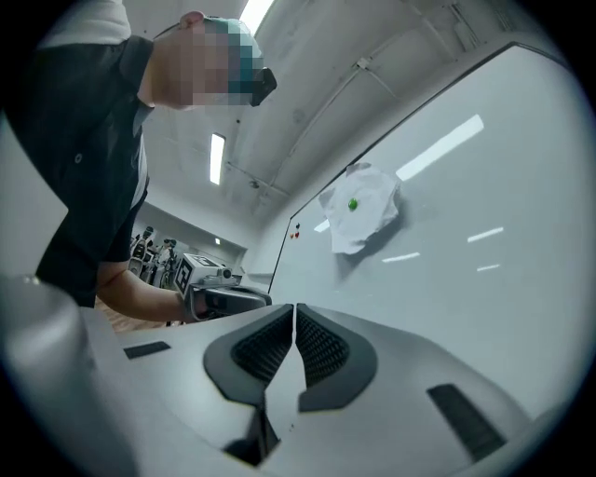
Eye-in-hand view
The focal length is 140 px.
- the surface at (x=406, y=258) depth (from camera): 0.19 metres
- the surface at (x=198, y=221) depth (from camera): 3.24 metres
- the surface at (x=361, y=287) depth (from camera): 0.25 metres
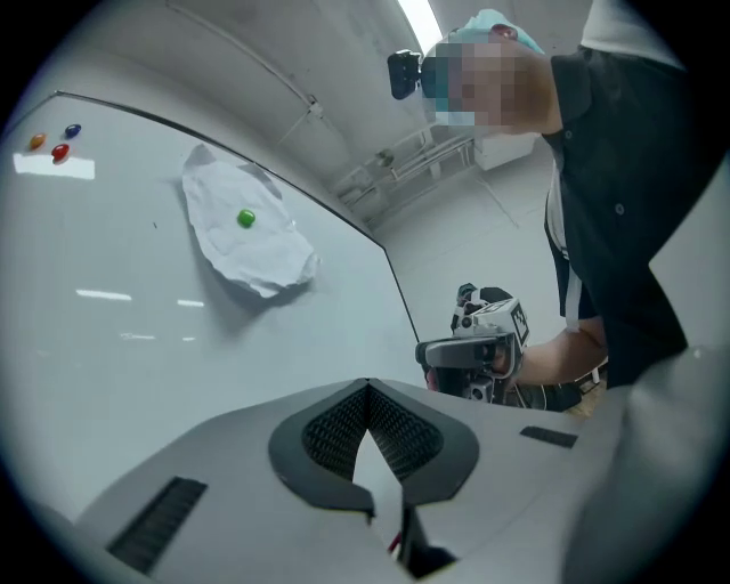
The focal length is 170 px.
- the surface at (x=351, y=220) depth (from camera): 2.08 metres
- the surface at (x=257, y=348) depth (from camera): 0.20 metres
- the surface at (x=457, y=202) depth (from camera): 2.01 metres
